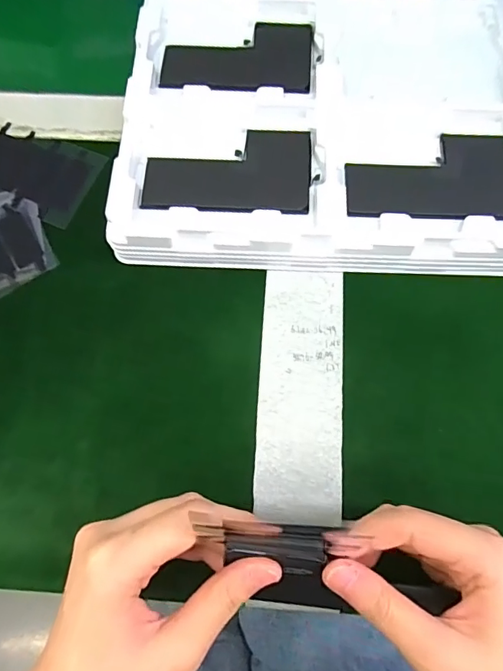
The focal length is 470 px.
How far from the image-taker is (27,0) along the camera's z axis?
1.710 feet

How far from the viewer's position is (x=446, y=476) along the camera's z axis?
27.0cm

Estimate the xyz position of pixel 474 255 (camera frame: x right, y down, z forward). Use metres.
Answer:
(0.136, -0.049, 0.286)

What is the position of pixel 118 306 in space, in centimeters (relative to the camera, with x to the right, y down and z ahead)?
(-8.6, -1.9, 30.7)

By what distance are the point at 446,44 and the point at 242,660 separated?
1.665ft

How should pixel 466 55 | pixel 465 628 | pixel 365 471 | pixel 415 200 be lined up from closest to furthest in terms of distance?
1. pixel 465 628
2. pixel 365 471
3. pixel 415 200
4. pixel 466 55

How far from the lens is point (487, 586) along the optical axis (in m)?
0.188

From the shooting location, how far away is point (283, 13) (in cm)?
35.4

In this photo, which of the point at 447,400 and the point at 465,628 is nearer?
the point at 465,628

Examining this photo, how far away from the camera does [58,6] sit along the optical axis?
20.81 inches

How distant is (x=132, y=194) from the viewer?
29.5 cm

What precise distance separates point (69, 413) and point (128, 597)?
13.2 centimetres

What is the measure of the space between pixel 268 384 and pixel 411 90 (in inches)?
9.00

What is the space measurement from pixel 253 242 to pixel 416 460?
16.0cm

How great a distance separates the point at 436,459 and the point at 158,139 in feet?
0.876

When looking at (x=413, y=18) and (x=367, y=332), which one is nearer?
(x=367, y=332)

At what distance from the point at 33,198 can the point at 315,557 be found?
0.971 feet

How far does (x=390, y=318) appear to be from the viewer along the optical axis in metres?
0.298

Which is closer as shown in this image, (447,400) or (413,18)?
(447,400)

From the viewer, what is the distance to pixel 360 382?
0.285 metres

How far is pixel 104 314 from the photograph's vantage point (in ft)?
0.998

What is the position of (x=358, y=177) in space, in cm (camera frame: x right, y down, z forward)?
(7.0, -10.3, 30.5)

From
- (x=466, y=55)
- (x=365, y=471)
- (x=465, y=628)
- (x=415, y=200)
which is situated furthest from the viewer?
(x=466, y=55)
